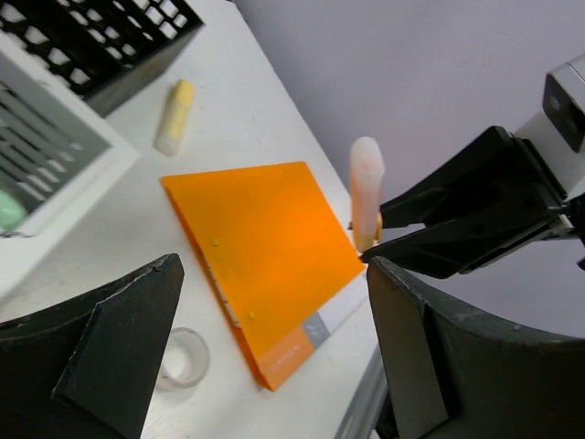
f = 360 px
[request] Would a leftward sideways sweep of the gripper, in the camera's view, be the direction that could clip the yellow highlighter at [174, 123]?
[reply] yes
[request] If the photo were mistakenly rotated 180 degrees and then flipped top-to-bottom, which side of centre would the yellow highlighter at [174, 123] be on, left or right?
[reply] right
